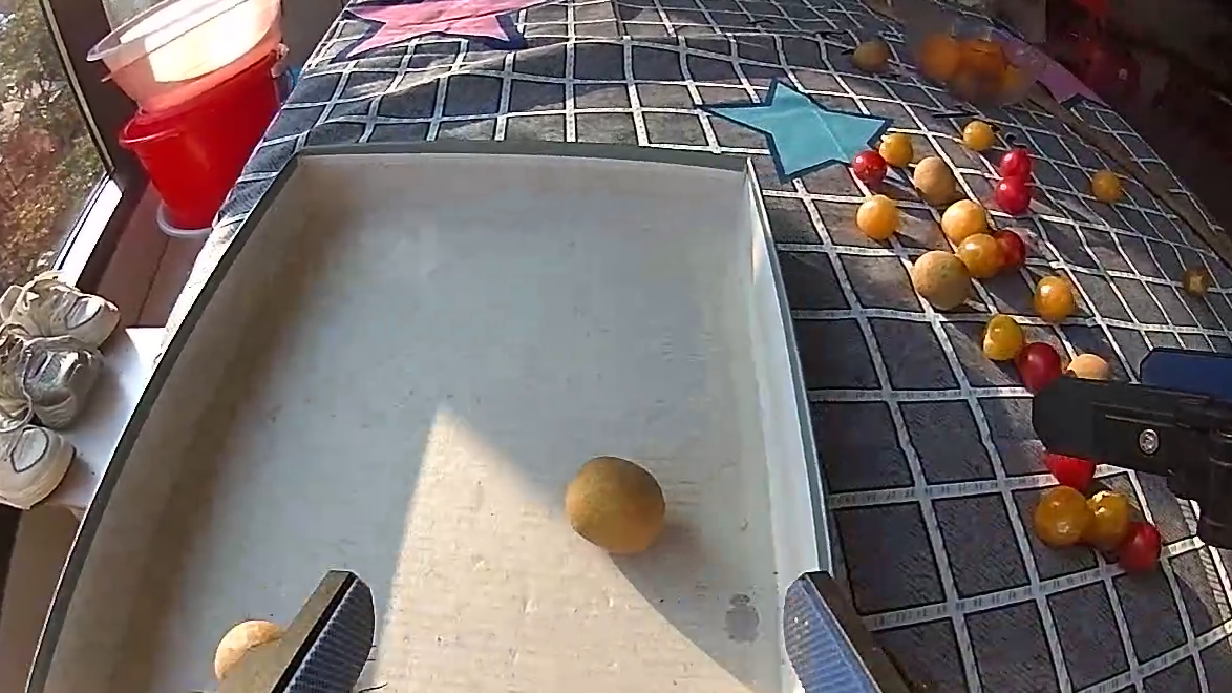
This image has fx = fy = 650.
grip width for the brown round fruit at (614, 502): 3 cm
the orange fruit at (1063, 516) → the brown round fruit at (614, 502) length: 16 cm
